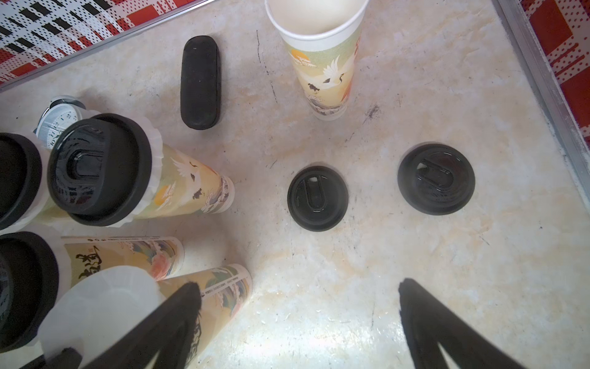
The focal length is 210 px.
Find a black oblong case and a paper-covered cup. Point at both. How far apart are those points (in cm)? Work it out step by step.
Black oblong case: pixel (201, 82), depth ≈ 34.9 cm
Paper-covered cup: pixel (105, 300), depth ≈ 14.9 cm
Gap across the image ≈ 23.7 cm
Depth gap = 34.9 - 14.9 = 20.0 cm
Total distance = √(gap across the image² + depth gap²) = √(23.7² + 20.0²) = 31.0 cm
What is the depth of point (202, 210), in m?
0.276
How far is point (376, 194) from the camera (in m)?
0.297
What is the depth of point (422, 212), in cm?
28.1
